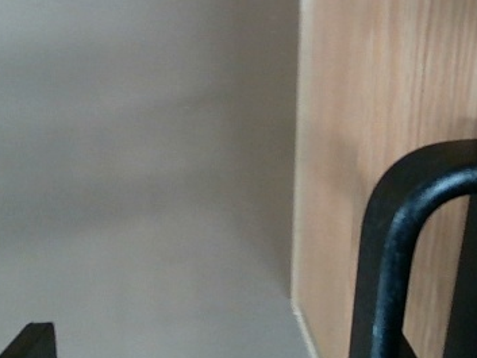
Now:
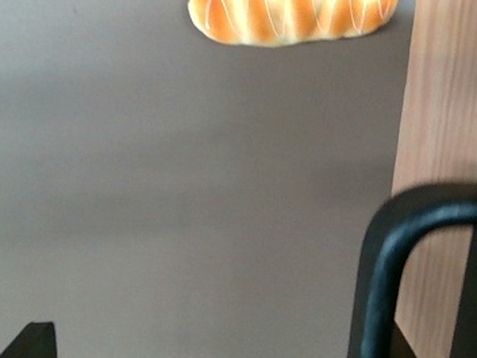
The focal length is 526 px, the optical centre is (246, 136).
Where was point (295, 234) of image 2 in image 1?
out of view
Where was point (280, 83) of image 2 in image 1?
out of view
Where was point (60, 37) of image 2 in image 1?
out of view
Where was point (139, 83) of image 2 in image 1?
out of view
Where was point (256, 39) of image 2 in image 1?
out of view
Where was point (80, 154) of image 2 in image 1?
out of view
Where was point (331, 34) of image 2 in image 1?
out of view
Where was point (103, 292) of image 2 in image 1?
out of view
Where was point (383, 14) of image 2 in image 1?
out of view
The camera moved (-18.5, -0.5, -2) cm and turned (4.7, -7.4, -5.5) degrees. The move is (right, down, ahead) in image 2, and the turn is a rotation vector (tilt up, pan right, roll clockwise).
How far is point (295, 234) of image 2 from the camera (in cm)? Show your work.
Same point in image 1: out of view, so can't triangulate
Depth ~ 40.2 cm
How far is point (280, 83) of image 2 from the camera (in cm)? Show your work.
Same point in image 1: out of view, so can't triangulate
Depth ~ 37.2 cm
